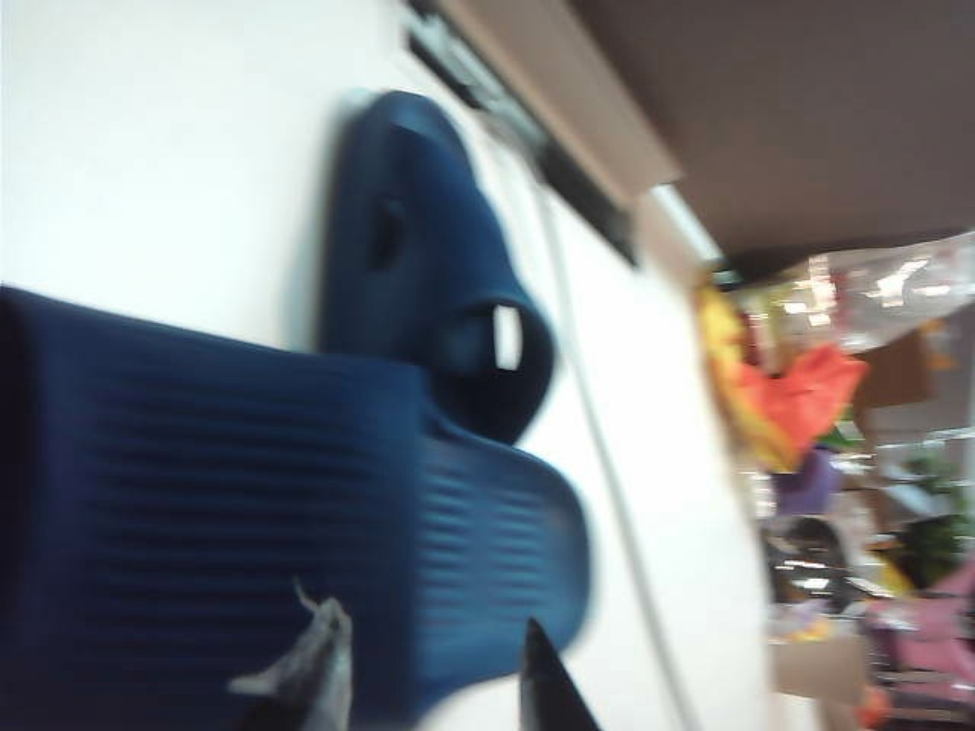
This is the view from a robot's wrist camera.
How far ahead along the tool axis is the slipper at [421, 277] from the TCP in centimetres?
That'd be 19.4cm.
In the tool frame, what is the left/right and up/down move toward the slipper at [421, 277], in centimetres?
Go 2.4cm to the left and 2.3cm down.
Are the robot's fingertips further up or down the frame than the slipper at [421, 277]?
The robot's fingertips are further down in the frame.
